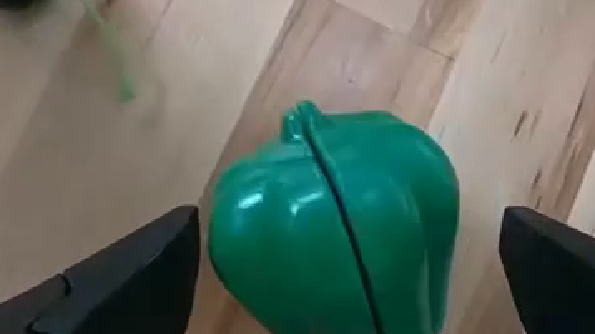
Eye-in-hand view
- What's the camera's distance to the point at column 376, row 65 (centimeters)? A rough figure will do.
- Approximately 14 centimeters
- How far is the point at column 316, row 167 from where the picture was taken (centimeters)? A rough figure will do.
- Approximately 9 centimeters
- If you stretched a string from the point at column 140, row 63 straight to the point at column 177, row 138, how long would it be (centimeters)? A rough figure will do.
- Approximately 2 centimeters
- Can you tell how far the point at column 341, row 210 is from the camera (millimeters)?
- Approximately 88 millimeters
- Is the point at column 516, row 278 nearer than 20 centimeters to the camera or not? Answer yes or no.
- Yes
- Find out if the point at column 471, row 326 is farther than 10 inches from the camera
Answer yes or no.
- No
